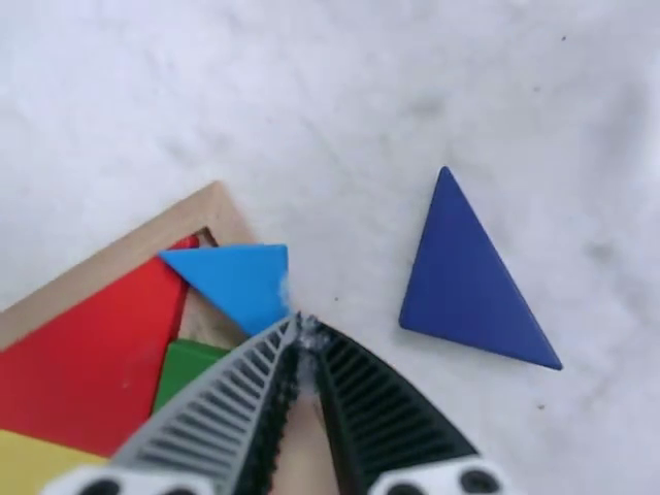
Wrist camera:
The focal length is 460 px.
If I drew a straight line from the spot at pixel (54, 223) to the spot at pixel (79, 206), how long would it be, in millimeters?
10 mm
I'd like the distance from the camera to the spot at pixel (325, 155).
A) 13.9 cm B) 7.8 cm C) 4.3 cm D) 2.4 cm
A) 13.9 cm
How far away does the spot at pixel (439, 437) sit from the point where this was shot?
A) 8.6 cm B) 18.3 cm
A) 8.6 cm
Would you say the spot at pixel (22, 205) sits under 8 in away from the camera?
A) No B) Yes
B) Yes
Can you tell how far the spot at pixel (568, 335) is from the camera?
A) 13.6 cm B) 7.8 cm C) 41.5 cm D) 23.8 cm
A) 13.6 cm
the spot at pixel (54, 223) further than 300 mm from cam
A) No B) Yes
A) No
